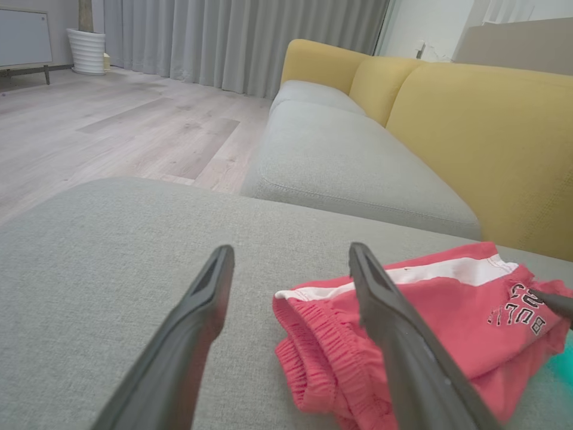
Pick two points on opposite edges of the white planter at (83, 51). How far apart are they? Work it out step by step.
Real span: about 27.9 cm
Edge pixels: (71, 51), (104, 51)
Span in the image = 104 - 71 = 33 px
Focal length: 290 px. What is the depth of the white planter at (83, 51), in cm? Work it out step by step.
Distance from the camera = focal length * real span / span in the image = 290 * 27.9 / 33 = 245.2 cm
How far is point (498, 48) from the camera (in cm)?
125.5
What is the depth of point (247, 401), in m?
0.189
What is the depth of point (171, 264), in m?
0.279
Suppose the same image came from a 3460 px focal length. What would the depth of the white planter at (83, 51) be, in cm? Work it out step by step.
Distance from the camera = focal length * real span / span in the image = 3460 * 27.9 / 33 = 2925.3 cm
